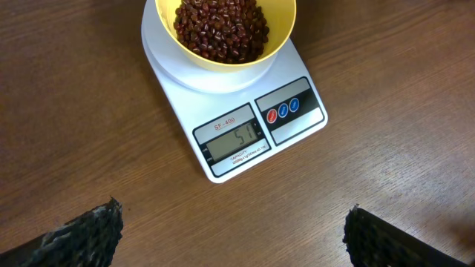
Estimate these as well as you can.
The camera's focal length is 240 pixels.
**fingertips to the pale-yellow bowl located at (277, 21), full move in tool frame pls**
0.039 m right; 0.068 m up; 0.188 m forward.

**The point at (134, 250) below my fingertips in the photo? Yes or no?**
Yes.

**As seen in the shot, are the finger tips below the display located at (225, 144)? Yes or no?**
Yes.

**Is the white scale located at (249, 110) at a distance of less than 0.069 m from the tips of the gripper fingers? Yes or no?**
No.

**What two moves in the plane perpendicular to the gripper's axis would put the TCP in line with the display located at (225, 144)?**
0.013 m left; 0.048 m down.

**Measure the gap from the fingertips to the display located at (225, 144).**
0.157 m.

